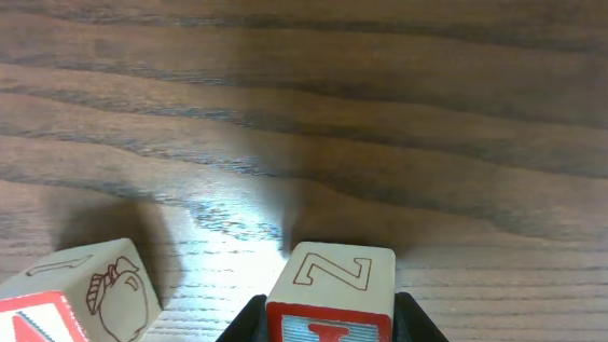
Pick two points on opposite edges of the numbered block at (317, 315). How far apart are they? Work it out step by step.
Real span: about 2.9 cm
Edge pixels: (267, 315), (391, 315)
Span in the image = 391 - 267 = 124 px
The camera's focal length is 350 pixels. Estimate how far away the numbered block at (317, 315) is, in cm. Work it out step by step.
Depth = focal length * real span / span in the image = 350 * 2.9 / 124 = 8.2 cm
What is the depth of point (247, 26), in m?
0.091
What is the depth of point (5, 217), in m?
0.111
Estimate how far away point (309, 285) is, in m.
0.088
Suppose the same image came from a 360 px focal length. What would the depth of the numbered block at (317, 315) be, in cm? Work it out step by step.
Depth = focal length * real span / span in the image = 360 * 2.9 / 124 = 8.4 cm
